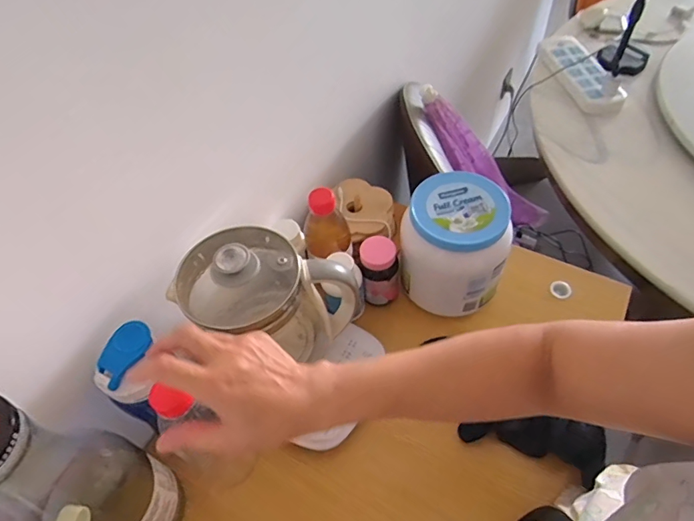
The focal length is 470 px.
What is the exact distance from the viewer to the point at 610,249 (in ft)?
2.74

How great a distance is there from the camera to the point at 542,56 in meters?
1.11

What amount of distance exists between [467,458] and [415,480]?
0.07 m

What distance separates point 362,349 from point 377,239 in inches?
5.78

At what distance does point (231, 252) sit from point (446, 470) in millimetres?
348

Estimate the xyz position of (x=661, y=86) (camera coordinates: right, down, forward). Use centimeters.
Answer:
(75.4, -41.6, 109.1)

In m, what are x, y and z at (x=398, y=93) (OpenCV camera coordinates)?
(0.096, -0.305, 0.869)

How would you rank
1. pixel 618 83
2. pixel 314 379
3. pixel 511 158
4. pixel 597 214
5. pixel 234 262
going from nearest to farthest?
pixel 314 379
pixel 234 262
pixel 597 214
pixel 618 83
pixel 511 158

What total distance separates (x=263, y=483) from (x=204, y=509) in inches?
2.72

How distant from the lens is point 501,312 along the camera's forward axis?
667mm

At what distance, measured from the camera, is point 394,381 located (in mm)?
365

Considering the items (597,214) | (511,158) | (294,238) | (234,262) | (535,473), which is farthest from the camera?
(511,158)

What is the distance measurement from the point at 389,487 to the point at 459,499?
0.261 feet

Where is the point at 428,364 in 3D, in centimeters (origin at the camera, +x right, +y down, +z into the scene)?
(6.6, 8.3, 37.3)

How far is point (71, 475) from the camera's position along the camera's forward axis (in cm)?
40.2

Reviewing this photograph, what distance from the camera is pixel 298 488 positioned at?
1.801ft

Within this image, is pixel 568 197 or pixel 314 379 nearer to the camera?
pixel 314 379

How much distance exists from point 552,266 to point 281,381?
51.7 centimetres

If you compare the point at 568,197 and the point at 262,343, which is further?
the point at 568,197

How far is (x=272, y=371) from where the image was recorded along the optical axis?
0.35 metres

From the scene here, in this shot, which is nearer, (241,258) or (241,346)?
(241,346)

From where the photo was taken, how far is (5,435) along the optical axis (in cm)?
32.4

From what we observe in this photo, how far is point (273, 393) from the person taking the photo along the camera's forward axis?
0.34 m
